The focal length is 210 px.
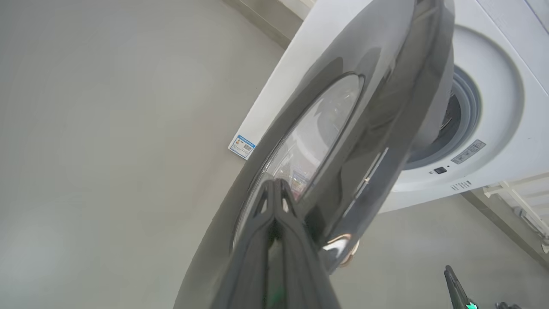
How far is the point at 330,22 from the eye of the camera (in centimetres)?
35.5

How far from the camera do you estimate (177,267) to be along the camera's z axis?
599mm

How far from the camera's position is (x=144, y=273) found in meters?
0.55

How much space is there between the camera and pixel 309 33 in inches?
14.60

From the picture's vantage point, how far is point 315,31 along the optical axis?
367 millimetres
